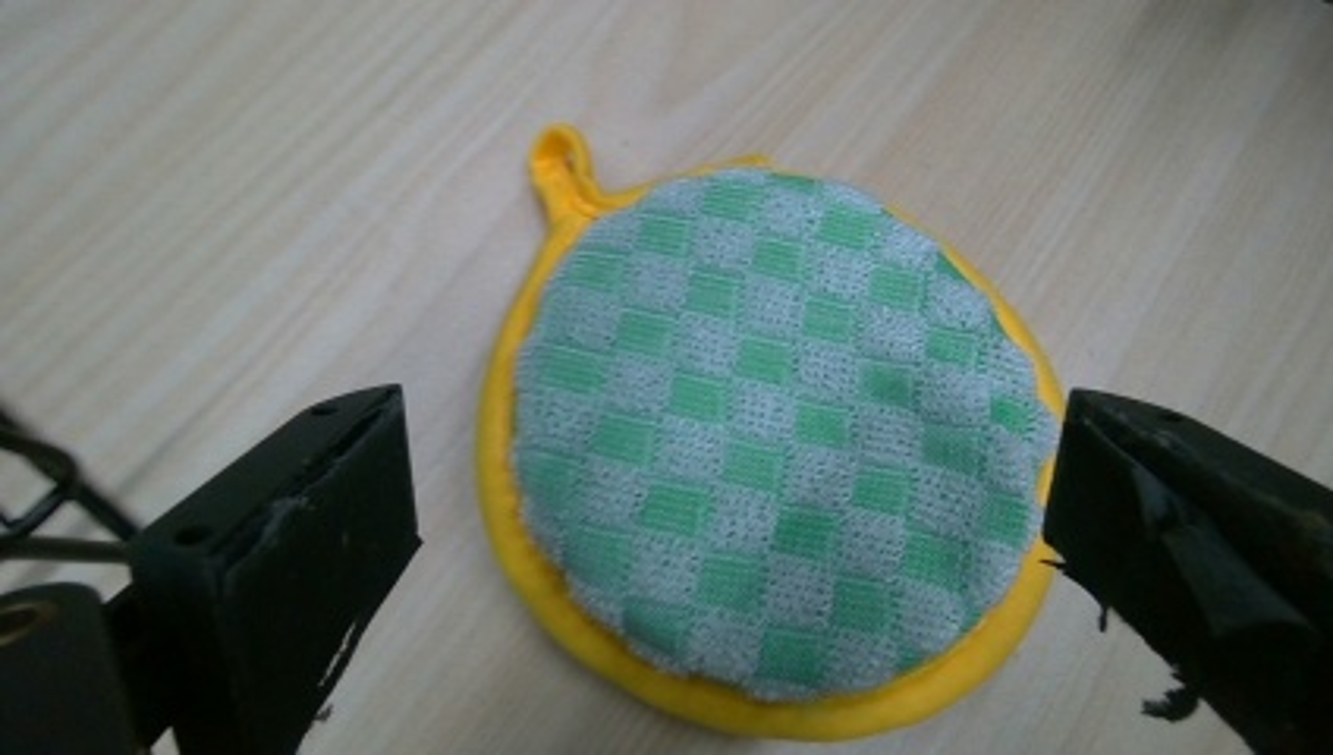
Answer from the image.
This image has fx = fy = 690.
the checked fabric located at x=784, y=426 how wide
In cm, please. 10.5 cm
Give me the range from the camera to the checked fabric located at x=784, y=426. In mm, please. 131 mm
